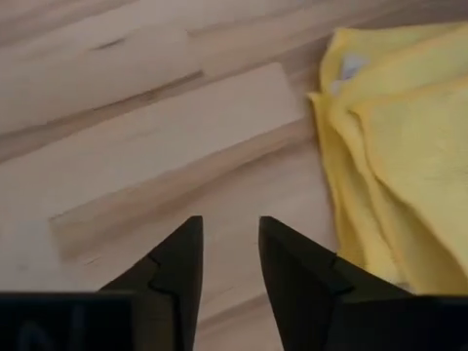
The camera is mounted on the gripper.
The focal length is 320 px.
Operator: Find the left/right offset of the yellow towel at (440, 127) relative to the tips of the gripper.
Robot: right 150 millimeters
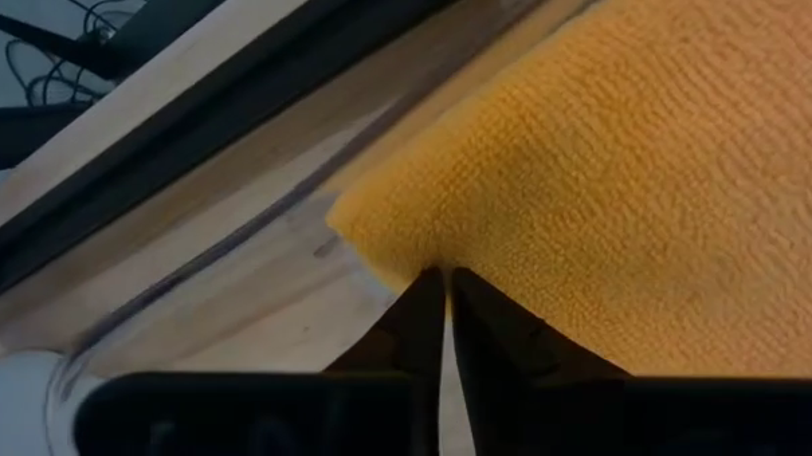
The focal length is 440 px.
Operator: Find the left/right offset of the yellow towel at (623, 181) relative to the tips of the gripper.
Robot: right 49 millimeters
